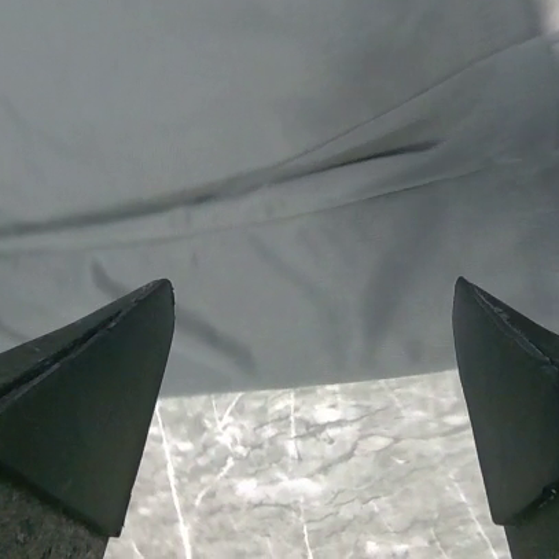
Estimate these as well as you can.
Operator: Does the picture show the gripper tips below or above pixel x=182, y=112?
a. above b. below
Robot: b
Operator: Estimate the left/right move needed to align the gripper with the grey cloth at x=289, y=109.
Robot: 0.4 in to the left
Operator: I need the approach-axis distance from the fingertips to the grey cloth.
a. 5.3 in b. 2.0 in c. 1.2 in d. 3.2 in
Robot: d
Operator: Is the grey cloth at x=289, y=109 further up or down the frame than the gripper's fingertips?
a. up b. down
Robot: a
